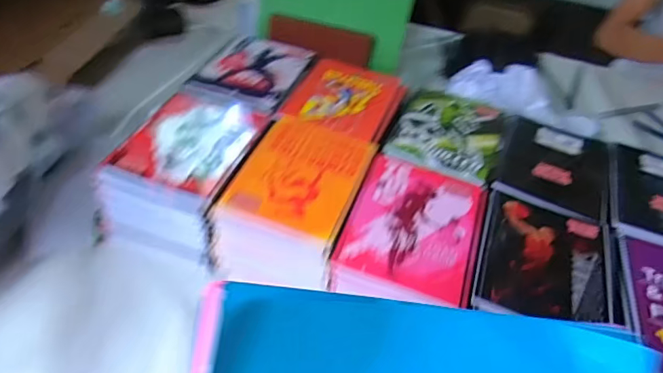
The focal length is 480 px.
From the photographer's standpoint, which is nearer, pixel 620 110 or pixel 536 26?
pixel 620 110

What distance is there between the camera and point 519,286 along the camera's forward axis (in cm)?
53.8

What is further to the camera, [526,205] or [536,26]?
[536,26]

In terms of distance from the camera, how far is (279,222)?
578 millimetres

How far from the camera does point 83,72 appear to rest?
874mm

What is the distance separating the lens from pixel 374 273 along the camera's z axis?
54.0cm

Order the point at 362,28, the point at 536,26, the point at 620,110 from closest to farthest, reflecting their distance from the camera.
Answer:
the point at 362,28 < the point at 620,110 < the point at 536,26

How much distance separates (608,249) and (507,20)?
1934 millimetres

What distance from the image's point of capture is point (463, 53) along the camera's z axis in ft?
3.652

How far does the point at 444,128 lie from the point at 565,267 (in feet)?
0.904

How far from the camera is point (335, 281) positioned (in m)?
0.552

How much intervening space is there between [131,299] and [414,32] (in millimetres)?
880

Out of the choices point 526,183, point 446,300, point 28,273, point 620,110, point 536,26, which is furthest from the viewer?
point 536,26

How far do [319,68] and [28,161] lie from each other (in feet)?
1.510

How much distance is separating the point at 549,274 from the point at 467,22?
211.2 centimetres

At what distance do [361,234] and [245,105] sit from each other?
291 millimetres

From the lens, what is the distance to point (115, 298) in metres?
0.591

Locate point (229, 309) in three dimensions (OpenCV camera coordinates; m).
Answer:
(-0.052, 0.063, 0.247)

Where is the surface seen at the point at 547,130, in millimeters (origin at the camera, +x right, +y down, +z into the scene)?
(346, -90, 775)

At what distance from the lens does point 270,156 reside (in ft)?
2.120

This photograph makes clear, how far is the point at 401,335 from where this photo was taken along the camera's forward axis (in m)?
0.306

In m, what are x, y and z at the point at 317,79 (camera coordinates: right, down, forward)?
(-0.023, -0.179, 0.807)

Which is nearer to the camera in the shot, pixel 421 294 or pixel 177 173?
pixel 421 294
